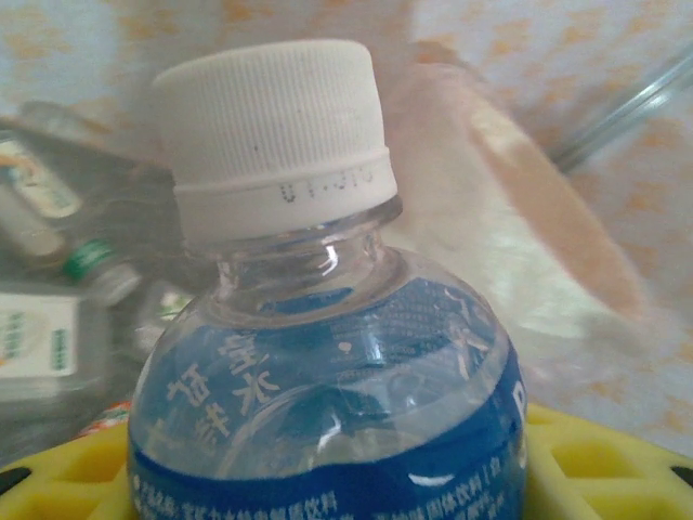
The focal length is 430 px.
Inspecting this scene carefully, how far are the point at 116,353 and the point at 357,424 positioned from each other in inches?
14.66

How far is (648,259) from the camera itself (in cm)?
61.0

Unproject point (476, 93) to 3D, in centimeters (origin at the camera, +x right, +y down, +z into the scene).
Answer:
(13.8, -17.0, 43.0)

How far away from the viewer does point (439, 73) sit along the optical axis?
1.153ft

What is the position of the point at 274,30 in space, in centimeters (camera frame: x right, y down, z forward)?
(-6.7, -23.0, 42.3)

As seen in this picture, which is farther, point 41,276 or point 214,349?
point 41,276

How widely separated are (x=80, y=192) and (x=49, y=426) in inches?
9.05

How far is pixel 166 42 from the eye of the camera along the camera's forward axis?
15.91 inches

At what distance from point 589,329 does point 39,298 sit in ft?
1.27

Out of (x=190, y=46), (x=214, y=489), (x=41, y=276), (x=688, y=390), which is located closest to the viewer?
(x=214, y=489)

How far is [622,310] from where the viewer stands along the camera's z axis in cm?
36.4

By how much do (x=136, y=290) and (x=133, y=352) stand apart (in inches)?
2.13

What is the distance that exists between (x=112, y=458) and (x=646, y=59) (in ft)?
2.51

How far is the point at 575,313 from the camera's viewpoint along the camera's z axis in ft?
0.94

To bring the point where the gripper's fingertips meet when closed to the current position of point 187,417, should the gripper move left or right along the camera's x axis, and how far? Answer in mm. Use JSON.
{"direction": "left", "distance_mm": 22}

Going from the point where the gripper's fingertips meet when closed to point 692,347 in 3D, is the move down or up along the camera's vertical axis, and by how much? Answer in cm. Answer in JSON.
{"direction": "down", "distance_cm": 7.9}

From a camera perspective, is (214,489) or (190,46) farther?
(190,46)

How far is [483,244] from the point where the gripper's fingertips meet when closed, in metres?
0.21

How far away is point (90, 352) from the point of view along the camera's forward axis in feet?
0.99

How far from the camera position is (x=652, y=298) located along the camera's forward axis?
23.54 inches

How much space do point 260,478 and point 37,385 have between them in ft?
0.96

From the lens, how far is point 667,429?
1.847 ft

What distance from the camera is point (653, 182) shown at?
61.9 cm

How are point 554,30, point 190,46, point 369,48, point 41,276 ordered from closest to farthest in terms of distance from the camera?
1. point 41,276
2. point 190,46
3. point 369,48
4. point 554,30

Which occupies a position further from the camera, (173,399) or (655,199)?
(655,199)

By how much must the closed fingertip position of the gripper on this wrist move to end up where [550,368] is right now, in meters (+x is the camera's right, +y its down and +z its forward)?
(0.171, 0.054, 0.254)

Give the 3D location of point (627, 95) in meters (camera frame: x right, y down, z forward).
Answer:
(0.434, -0.250, 0.639)
